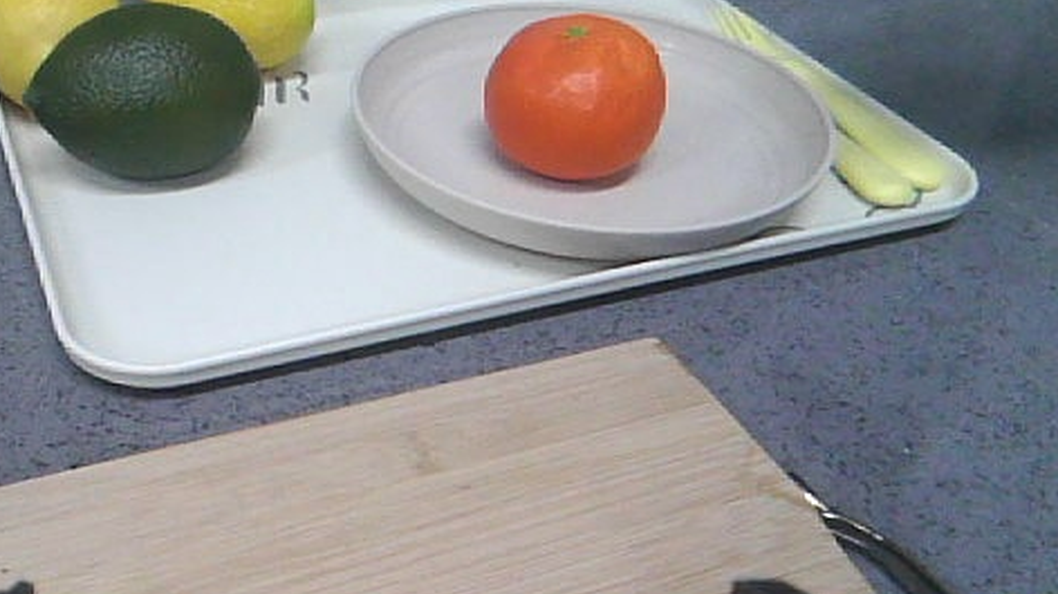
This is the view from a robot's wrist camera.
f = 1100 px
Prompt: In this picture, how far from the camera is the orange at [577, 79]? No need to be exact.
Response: approx. 417 mm

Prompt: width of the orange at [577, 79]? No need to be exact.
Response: approx. 69 mm

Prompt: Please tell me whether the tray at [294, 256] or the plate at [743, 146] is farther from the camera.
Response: the plate

